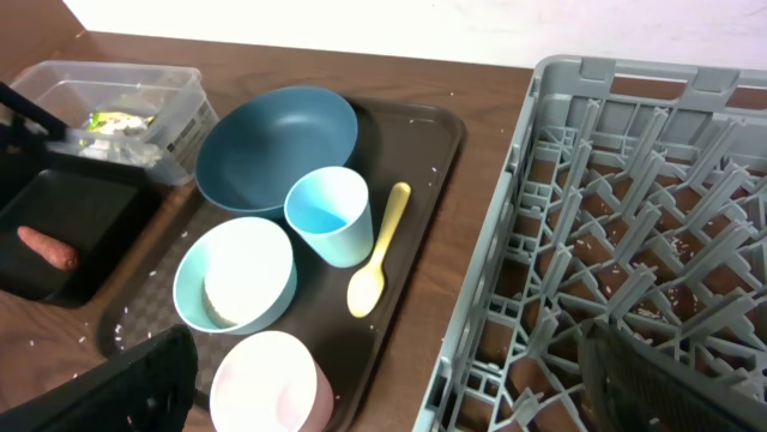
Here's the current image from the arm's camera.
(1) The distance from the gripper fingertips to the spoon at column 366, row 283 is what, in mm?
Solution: 288 millimeters
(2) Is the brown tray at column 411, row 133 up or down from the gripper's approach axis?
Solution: down
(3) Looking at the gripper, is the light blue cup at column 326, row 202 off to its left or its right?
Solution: left
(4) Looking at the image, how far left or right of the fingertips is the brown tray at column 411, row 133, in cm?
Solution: 3.8 centimeters to the right
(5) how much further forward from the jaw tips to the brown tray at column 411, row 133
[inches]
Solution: 16.7 inches
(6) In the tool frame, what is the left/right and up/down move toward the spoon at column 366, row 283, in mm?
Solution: 15 millimeters to the left, 149 millimeters down
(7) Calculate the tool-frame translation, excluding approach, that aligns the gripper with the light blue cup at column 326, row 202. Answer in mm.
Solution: 55 millimeters to the left, 79 millimeters down
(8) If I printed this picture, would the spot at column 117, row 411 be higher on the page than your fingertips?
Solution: no
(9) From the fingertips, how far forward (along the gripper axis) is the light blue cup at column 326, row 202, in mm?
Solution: 286 millimeters
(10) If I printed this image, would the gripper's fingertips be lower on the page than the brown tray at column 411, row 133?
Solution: yes
